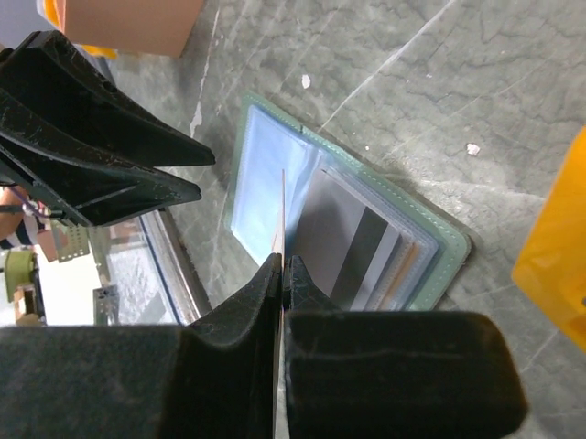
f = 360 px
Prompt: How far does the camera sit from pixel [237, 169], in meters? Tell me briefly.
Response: Pixel [237, 169] appears at a camera distance of 0.257 m.

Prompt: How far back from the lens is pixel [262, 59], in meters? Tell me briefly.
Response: Pixel [262, 59] lies at roughly 0.217 m from the camera.

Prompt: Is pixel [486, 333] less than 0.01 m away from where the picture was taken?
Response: no

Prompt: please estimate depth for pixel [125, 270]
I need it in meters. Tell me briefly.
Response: From where the picture was taken, pixel [125, 270] is about 0.646 m away.

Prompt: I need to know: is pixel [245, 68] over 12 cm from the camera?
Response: yes

